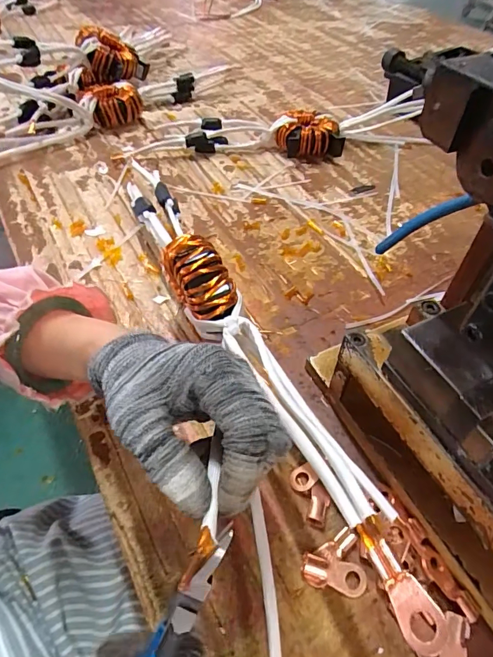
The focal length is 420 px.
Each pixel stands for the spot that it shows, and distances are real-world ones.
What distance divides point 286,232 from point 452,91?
1.009 ft

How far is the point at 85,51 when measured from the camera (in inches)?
25.80

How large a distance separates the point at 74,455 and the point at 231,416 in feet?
3.22

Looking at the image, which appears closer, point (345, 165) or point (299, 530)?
point (299, 530)

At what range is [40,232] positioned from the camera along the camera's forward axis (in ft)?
1.59

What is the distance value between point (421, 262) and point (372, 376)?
0.25 metres

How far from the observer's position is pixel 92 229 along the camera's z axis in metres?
0.49

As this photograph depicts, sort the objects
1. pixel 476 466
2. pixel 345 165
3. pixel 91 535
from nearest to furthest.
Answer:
pixel 476 466, pixel 91 535, pixel 345 165

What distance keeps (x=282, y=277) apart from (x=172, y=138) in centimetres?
30.4

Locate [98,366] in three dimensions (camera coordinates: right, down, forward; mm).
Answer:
(-87, 22, 252)

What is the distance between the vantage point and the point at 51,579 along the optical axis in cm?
35.7

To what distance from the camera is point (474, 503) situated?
23.8 cm

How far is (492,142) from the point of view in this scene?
0.20 m

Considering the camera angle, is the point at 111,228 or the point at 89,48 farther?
the point at 89,48

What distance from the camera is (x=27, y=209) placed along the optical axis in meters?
0.51

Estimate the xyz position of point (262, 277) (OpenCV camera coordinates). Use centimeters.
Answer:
(1.8, -5.6, 45.7)

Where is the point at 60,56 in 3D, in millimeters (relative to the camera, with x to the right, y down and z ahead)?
(-288, -424, 655)

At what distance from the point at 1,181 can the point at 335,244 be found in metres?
0.42

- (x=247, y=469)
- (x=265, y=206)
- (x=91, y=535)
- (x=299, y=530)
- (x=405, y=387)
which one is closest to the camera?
(x=247, y=469)

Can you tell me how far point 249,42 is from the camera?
2.924 ft

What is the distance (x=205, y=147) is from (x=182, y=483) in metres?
0.53

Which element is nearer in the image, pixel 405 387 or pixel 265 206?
pixel 405 387

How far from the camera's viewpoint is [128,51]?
0.68 m
